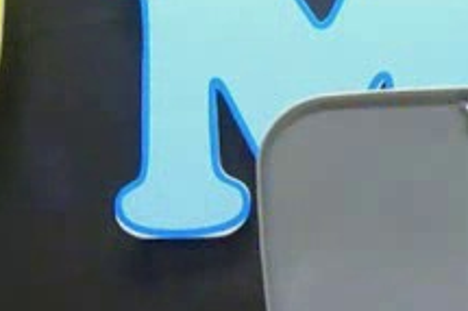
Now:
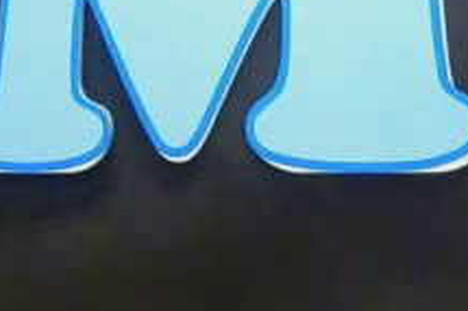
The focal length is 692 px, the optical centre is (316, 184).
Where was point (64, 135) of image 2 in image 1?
[210, 206]
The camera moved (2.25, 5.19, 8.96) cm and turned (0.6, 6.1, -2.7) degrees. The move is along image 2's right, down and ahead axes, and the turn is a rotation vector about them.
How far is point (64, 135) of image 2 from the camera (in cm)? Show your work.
Match in image 1: (210, 206)
Lens distortion: too large to triangulate
Depth by eye: about 40.9 cm
